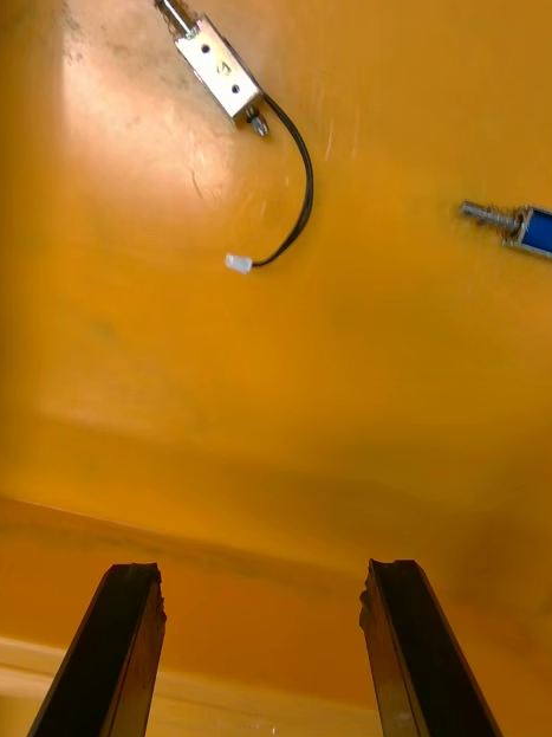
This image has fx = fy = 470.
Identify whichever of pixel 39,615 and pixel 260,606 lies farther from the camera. Of pixel 39,615 and pixel 260,606, the one farther from the camera is pixel 260,606.
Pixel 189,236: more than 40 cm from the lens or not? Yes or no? No.
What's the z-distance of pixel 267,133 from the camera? The estimated depth of pixel 267,133 from the camera is 17.1 cm.
